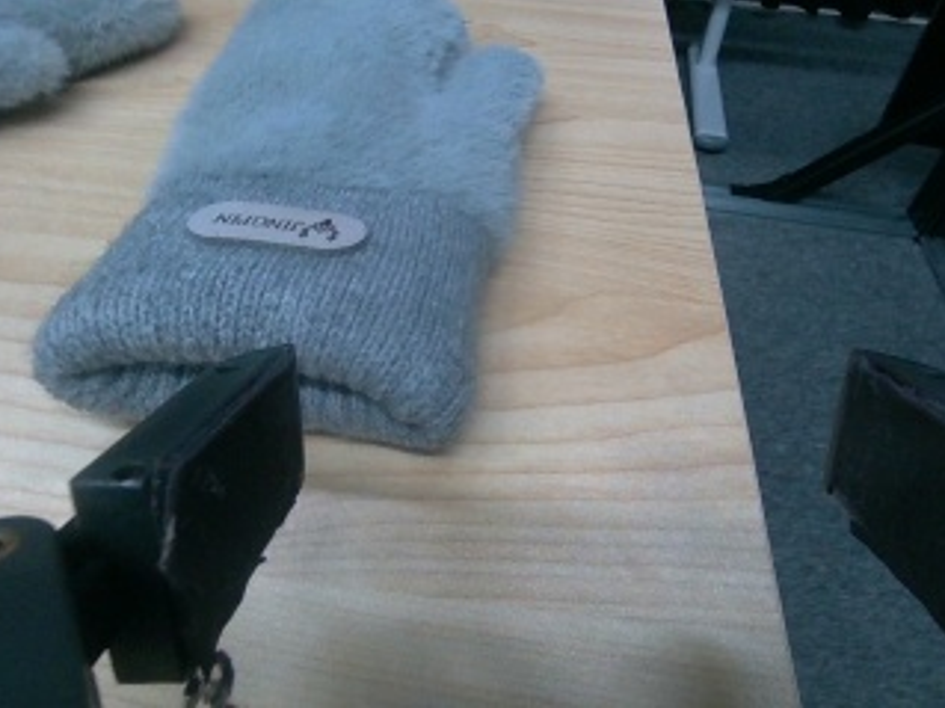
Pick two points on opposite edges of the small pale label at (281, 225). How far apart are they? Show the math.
Physical size ≈ 3.7 cm
Endpoints: (191, 216), (365, 234)
Size in pixels = sqrt((365 - 191)^2 + (234 - 216)^2) = 175 px
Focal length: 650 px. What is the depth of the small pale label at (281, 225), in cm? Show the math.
Depth = focal length * physical size / size in pixels = 650 * 3.7 / 175 = 13.7 cm
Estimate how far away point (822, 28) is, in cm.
190.9
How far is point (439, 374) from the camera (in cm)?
12.6
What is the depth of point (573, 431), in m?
0.15
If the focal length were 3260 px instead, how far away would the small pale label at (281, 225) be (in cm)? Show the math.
Depth = focal length * physical size / size in pixels = 3260 * 3.7 / 175 = 68.9 cm
